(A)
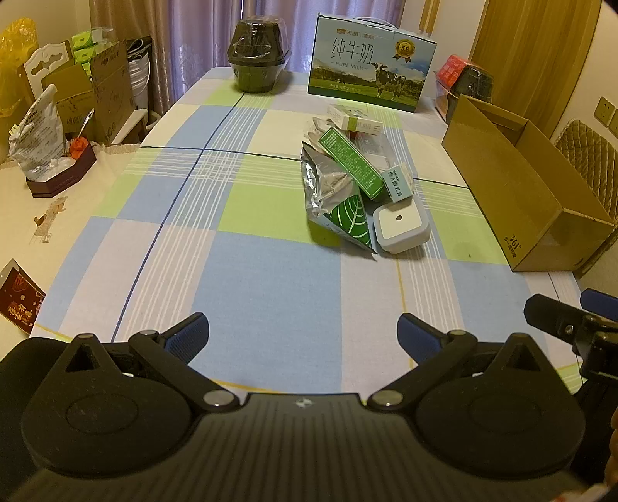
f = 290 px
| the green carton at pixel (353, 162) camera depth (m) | 0.363 |
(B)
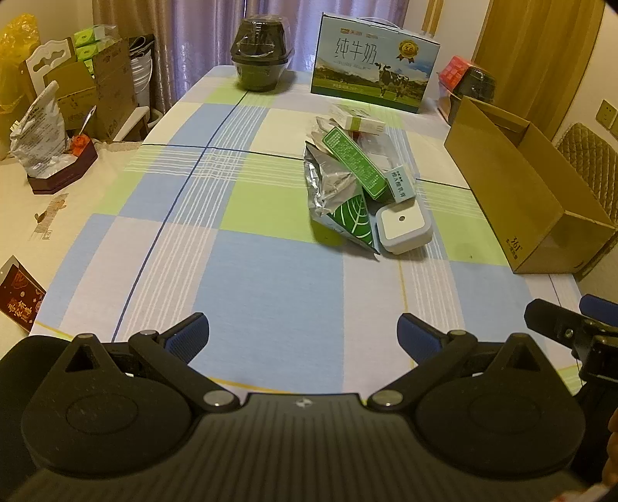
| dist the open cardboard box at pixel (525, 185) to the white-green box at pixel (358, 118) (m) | 0.282 |
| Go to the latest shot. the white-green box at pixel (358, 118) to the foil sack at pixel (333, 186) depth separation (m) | 0.082 |
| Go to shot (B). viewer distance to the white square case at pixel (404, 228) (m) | 0.317 |
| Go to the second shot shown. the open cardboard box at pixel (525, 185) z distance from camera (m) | 0.314 |
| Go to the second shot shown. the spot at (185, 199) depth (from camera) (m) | 0.356 |
